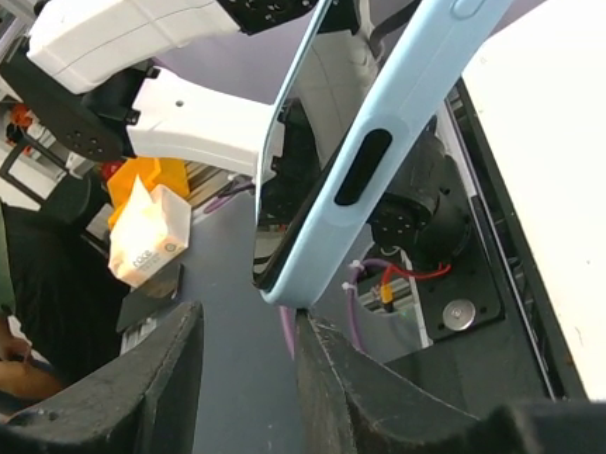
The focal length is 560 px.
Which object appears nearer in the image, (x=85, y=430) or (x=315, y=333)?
(x=85, y=430)

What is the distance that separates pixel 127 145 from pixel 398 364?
1.024 ft

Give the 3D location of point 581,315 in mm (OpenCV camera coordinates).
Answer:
(211, 68, 433)

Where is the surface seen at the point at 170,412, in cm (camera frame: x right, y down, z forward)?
(-2.2, 3.1, 9.0)

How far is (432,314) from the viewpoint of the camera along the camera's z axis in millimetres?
512

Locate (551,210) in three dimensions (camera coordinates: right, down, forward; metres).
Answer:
(0.214, -0.014, 0.495)

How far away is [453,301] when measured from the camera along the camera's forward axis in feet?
1.648

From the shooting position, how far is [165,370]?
0.092 meters

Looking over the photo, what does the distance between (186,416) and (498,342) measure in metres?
0.403

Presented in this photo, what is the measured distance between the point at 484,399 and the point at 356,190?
1.277 feet

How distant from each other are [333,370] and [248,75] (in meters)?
0.684

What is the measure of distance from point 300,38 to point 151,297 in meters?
0.446

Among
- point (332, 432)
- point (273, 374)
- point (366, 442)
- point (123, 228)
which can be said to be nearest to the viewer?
point (366, 442)

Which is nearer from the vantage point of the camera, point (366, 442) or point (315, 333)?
point (366, 442)

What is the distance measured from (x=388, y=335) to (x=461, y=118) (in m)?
0.253

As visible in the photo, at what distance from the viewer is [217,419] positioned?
633 millimetres

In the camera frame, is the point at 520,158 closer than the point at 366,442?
No

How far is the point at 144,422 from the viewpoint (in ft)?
0.230

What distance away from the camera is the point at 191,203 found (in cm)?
91.9

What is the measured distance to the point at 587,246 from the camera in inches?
18.05

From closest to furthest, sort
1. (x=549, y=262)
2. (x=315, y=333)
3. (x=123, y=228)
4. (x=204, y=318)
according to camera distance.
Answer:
(x=315, y=333) < (x=549, y=262) < (x=204, y=318) < (x=123, y=228)

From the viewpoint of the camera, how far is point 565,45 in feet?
1.885

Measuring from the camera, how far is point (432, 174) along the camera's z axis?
1.519 feet
